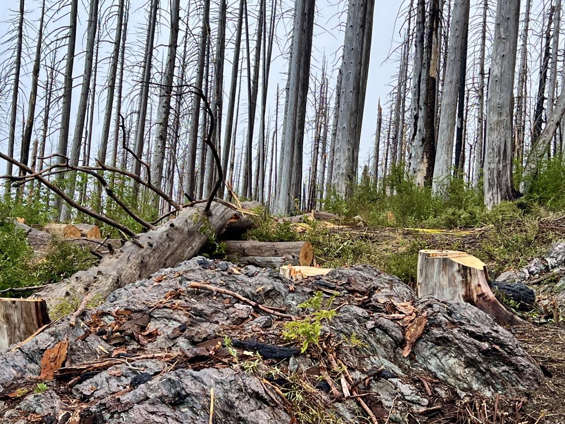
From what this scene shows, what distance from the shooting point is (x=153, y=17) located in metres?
26.6

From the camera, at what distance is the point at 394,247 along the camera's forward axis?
9.60 meters

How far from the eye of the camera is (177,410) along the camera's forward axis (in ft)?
10.6

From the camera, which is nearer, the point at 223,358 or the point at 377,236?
the point at 223,358

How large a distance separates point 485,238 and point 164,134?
41.3 feet

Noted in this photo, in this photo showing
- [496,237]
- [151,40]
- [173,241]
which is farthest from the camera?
[151,40]

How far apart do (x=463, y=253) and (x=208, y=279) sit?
11.1ft

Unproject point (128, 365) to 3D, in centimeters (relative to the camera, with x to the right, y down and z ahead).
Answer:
(-87, 86, 365)

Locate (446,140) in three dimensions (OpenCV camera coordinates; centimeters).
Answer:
(351, -152, 1411)

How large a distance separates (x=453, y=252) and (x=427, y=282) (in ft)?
1.85

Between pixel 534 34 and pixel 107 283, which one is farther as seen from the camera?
pixel 534 34

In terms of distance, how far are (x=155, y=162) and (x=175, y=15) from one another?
546 cm

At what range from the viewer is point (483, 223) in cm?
1109

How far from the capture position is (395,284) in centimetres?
543

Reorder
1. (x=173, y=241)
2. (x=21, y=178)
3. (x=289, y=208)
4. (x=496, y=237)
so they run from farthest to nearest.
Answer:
1. (x=289, y=208)
2. (x=496, y=237)
3. (x=173, y=241)
4. (x=21, y=178)

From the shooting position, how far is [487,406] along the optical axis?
13.3ft

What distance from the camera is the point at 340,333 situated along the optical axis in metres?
4.25

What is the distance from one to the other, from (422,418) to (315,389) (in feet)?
2.21

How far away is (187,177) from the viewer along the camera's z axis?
31.4 m

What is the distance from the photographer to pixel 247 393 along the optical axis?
3509 mm

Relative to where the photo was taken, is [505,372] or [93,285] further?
[93,285]

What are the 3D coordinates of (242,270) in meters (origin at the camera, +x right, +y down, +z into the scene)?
(-0.32, 0.47, 5.26)

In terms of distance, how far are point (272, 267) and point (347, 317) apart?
2437mm
